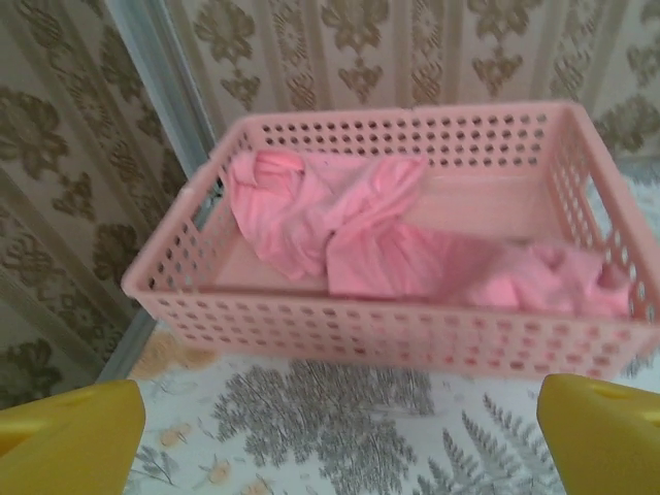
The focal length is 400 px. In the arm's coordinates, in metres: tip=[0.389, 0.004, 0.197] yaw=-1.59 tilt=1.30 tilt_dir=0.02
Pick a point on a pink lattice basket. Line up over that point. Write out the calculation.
Pink lattice basket: at (392, 341)
Spot straight below the gripper: below the image
Offset right in the image ≈ 0.019 m
Offset up in the image ≈ 0.107 m
Image right, in the arm's axes = (cos(yaw), sin(yaw)) = (cos(-1.59), sin(-1.59)) = (-0.019, -1.000)
Image up, in the arm's axes = (-sin(yaw), cos(yaw)) = (1.000, -0.019)
Move = offset right * image right + offset up * image up = 0.019 * (-0.019, -1.000) + 0.107 * (1.000, -0.019) = (0.107, -0.021) m
New position = tip + move = (0.389, 0.004) + (0.107, -0.021) = (0.496, -0.017) m
Length of the move = sqrt(0.107^2 + (-0.021)^2) = 0.109 m
Lined up already (within 0.02 m)? 0.109 >= 0.02, so no
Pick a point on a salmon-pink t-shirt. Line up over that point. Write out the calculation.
Salmon-pink t-shirt: at (351, 232)
Spot straight below the gripper: below the image
Offset right in the image ≈ -0.004 m
Offset up in the image ≈ 0.215 m
Image right, in the arm's axes = (cos(yaw), sin(yaw)) = (cos(-1.59), sin(-1.59)) = (-0.019, -1.000)
Image up, in the arm's axes = (-sin(yaw), cos(yaw)) = (1.000, -0.019)
Move = offset right * image right + offset up * image up = -0.004 * (-0.019, -1.000) + 0.215 * (1.000, -0.019) = (0.215, 0.000) m
New position = tip + move = (0.389, 0.004) + (0.215, 0.000) = (0.604, 0.004) m
Length of the move = sqrt(0.215^2 + 0.000^2) = 0.215 m
Lined up already (within 0.02 m)? 0.215 >= 0.02, so no
